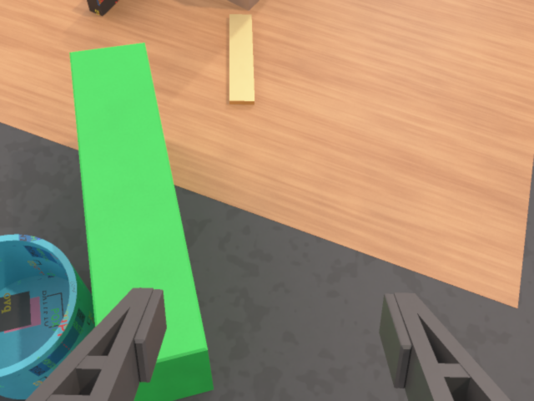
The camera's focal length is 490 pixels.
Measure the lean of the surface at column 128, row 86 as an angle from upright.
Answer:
~90°
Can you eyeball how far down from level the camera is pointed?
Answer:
~59°
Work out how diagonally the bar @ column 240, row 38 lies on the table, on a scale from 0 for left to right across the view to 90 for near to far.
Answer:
~88°
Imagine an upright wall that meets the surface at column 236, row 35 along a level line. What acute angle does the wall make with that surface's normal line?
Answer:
~0°
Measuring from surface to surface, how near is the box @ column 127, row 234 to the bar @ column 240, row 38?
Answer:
~47 millimetres
